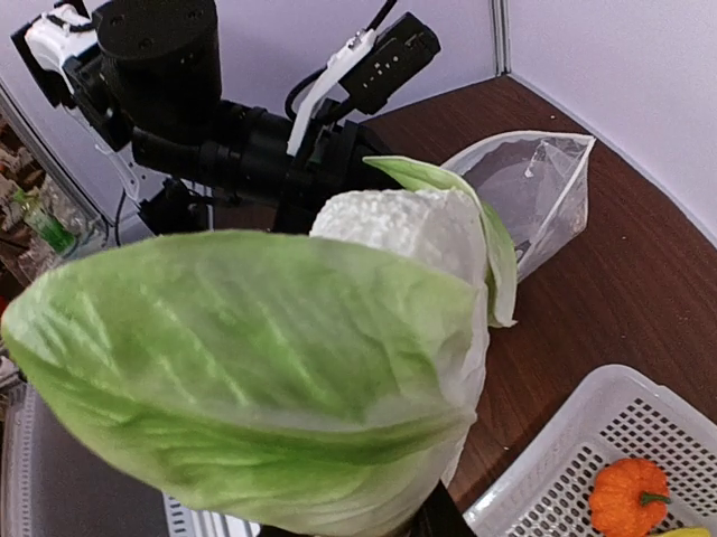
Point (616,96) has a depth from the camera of 20 in.
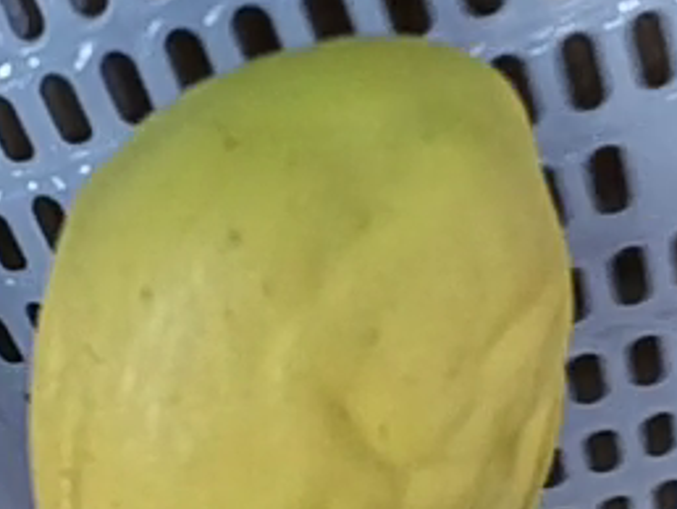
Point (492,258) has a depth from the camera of 3 in.
